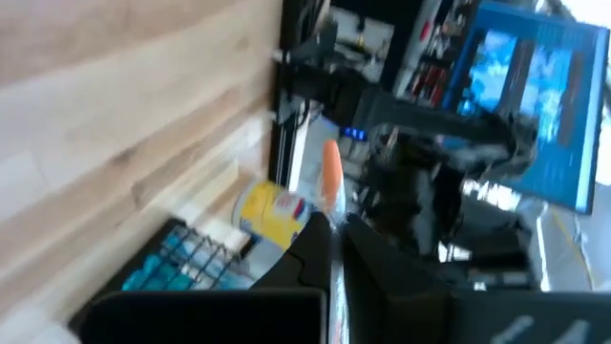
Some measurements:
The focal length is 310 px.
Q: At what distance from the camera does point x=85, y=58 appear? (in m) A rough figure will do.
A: 0.22 m
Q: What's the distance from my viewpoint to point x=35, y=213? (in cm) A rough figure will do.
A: 23 cm
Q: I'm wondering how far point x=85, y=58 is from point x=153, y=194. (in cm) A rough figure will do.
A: 17 cm
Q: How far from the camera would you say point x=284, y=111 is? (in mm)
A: 529 mm
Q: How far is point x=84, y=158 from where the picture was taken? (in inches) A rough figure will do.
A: 10 in
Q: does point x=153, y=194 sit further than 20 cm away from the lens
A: yep
